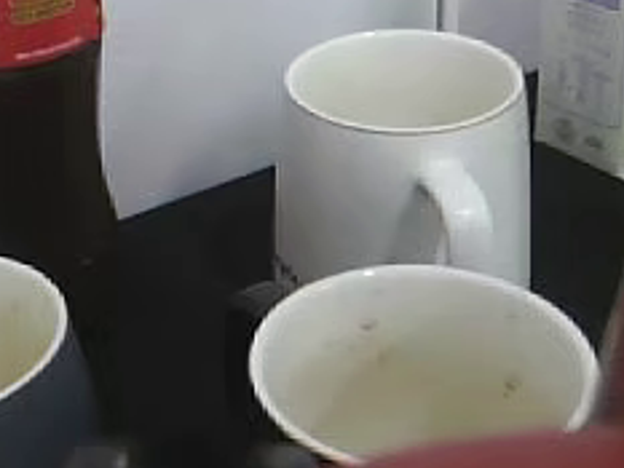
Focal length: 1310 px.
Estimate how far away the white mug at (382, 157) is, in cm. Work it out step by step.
Real span ≈ 8.0 cm
Edge pixels: (279, 157), (526, 157)
Span in pixels = 526 − 279 = 247 px
Depth = focal length × real span / span in pixels = 1310 × 8.0 / 247 = 42.4 cm
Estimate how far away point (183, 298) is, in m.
0.474
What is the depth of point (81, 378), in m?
0.337
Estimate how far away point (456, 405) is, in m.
0.342
